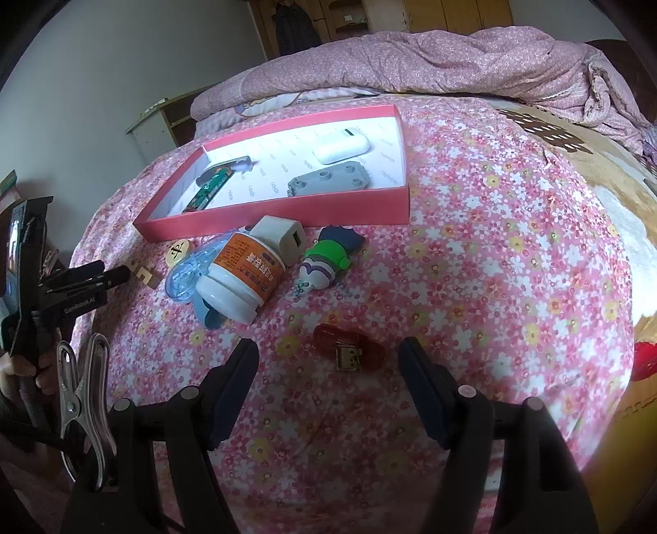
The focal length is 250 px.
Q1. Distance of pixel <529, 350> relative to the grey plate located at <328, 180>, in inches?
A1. 7.6

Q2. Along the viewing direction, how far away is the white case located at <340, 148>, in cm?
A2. 21.6

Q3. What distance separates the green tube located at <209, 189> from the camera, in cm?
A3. 24.8

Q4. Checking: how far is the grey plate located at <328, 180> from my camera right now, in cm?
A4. 20.6

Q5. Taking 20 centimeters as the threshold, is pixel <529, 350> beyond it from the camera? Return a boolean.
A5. false

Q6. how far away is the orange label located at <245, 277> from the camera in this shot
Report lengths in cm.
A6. 13.4

